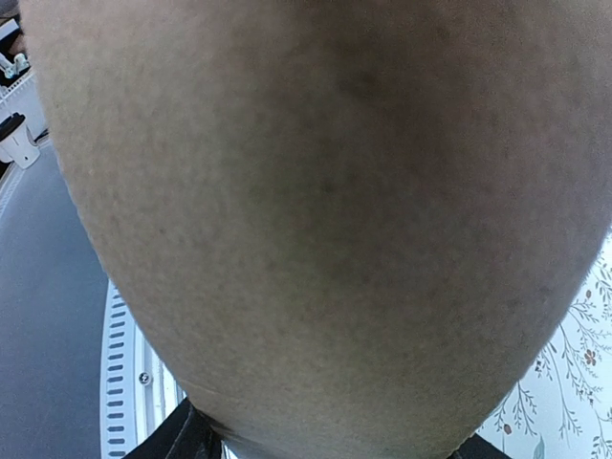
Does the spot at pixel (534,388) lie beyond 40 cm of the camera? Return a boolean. false
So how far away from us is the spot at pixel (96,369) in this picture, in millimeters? around 238 mm
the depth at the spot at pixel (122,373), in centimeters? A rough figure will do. around 23 cm
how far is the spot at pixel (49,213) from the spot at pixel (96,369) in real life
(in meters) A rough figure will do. around 0.31 m
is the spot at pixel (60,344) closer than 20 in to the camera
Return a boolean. true
